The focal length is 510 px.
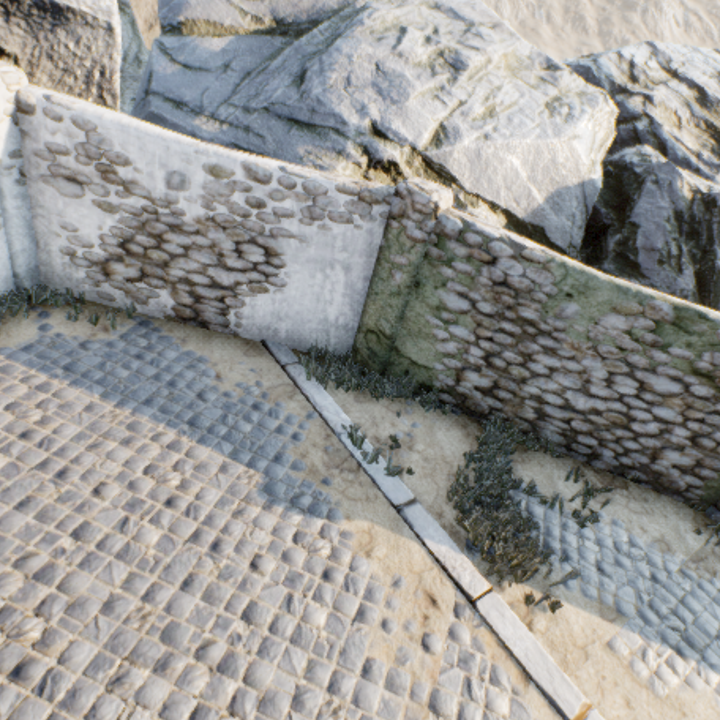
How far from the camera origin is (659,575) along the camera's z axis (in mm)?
6649

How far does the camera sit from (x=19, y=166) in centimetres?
742

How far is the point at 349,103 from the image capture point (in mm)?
8508

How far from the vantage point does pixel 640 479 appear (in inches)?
316

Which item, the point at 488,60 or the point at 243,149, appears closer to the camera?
the point at 243,149

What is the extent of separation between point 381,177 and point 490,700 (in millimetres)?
7218

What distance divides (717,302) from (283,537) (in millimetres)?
8018

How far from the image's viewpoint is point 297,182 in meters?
7.28

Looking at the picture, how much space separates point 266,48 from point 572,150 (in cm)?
630

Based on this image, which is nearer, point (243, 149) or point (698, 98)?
point (243, 149)

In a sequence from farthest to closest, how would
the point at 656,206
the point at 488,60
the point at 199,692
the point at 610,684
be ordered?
1. the point at 488,60
2. the point at 656,206
3. the point at 610,684
4. the point at 199,692

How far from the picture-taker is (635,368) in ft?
23.6

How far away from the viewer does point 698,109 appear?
523 inches

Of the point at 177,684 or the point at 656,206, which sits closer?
the point at 177,684

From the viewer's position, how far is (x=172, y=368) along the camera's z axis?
7.77 metres

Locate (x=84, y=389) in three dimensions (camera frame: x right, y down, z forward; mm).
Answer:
(-3757, 412, 7022)

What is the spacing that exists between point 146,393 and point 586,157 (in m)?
8.84

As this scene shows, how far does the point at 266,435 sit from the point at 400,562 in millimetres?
2535

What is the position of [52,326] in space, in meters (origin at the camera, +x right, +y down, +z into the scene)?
(-4.70, -0.51, 7.93)

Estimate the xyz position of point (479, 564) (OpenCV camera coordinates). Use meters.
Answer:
(1.48, 2.54, 6.15)

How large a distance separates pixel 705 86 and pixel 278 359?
1424 cm

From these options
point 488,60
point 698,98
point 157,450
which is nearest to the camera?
point 157,450

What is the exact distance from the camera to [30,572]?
4.94 metres
